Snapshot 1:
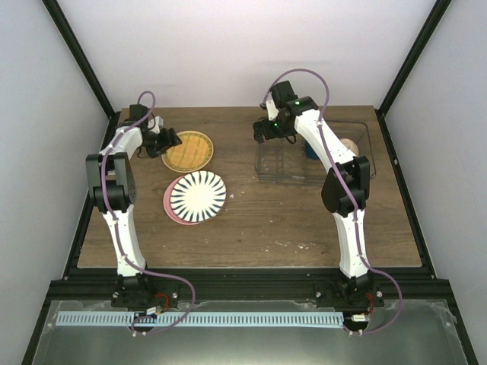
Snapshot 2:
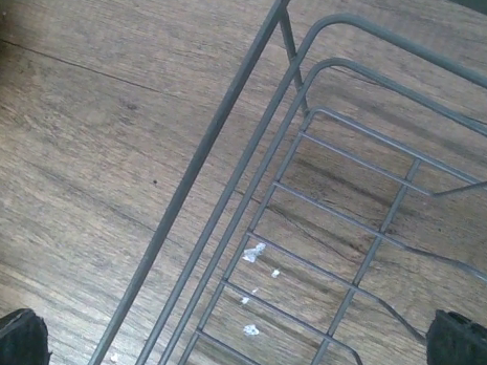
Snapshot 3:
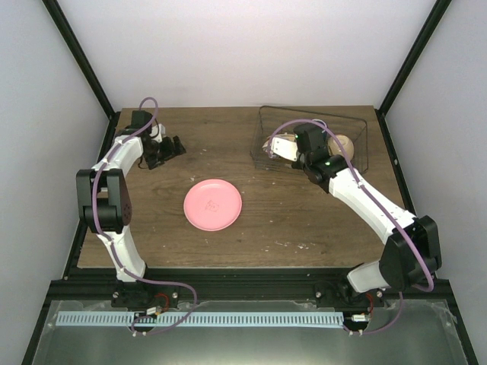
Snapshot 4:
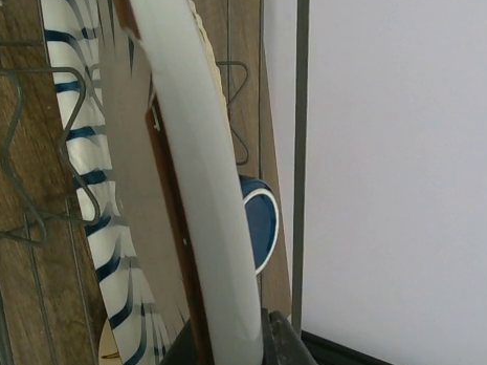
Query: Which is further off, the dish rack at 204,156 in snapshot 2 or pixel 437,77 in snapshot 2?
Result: pixel 437,77 in snapshot 2
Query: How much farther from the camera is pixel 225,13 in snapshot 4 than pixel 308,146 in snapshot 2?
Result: 178 mm
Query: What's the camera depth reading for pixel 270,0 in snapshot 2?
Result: 247 mm
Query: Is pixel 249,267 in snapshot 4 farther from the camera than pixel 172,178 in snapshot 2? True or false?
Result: false
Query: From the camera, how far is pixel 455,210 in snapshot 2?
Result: 228 mm
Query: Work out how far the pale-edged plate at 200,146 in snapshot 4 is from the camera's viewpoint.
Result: 58 mm
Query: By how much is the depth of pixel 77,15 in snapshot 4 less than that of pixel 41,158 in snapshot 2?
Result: 77 mm
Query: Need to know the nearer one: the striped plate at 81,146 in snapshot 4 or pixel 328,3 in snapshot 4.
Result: the striped plate at 81,146 in snapshot 4
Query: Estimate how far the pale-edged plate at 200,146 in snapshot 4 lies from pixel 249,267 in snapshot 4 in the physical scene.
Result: 21 mm
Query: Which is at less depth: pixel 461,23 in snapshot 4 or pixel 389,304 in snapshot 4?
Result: pixel 461,23 in snapshot 4
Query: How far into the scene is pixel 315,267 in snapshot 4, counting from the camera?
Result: 583 mm
